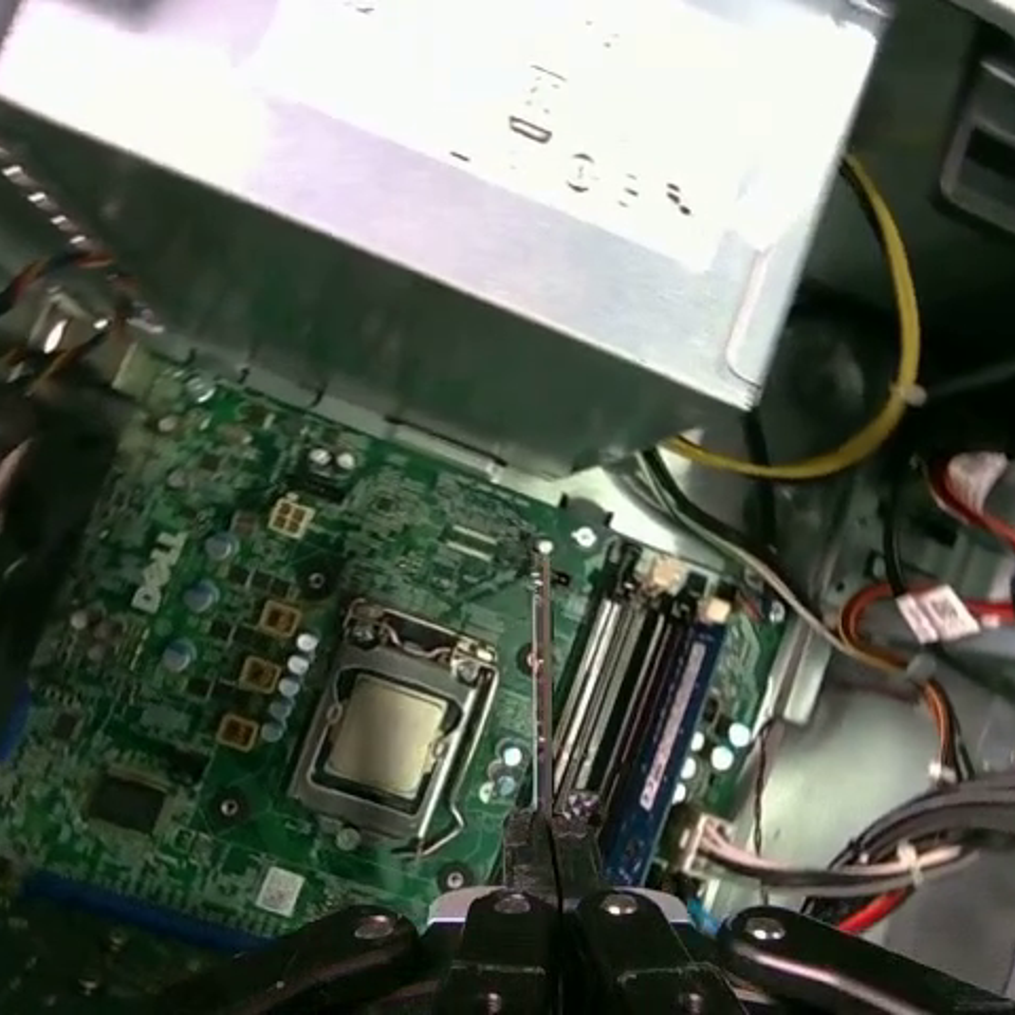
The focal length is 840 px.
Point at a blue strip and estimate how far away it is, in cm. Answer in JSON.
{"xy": [47, 887], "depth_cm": 24.6}
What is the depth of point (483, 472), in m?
0.280
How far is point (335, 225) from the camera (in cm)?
13.1
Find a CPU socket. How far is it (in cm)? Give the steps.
Position in the image: (409, 696)
Edge pixels: (367, 832), (434, 625)
Size in pixels = √((434 - 367)² + (832 - 625)²) = 218 px
Actual size ≈ 6.8 cm
Depth = focal length × actual size / size in pixels = 840 × 6.8 / 218 = 26.2 cm
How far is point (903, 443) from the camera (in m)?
0.291
